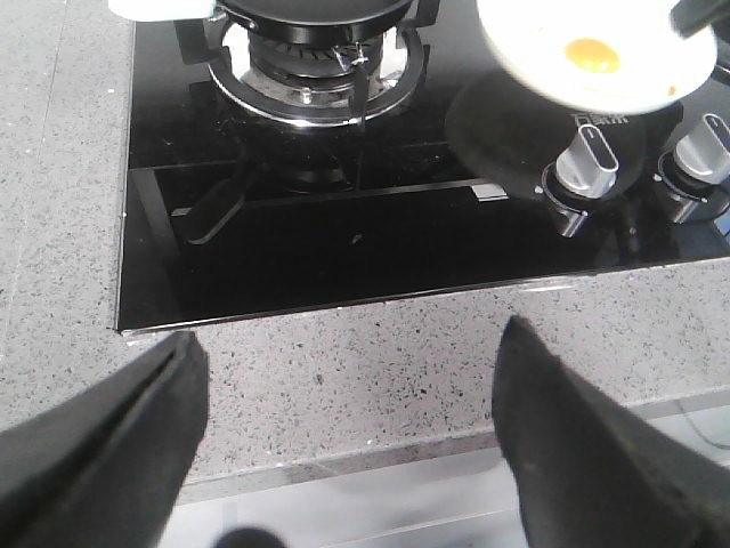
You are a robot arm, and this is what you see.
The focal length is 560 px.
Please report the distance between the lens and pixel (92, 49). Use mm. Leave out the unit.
462
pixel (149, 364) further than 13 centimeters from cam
No.
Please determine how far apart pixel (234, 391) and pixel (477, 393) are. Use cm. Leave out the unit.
13.4
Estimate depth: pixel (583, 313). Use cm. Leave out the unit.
35.0
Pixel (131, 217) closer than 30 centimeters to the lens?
No.
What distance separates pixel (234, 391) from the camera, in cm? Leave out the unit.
30.3
